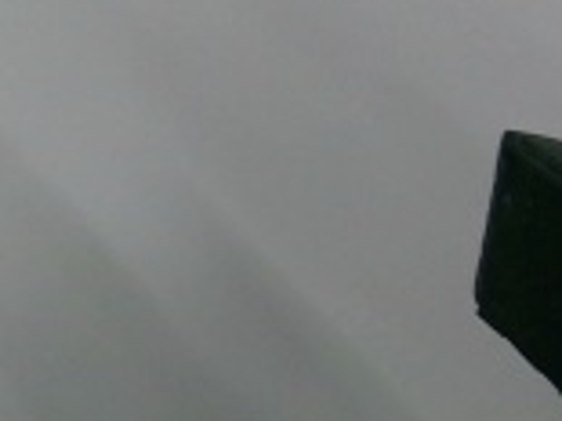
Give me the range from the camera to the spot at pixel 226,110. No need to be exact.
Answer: 151 millimeters.
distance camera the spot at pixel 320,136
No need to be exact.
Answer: 156 millimeters.
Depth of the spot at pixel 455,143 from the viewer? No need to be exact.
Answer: 165 millimeters.
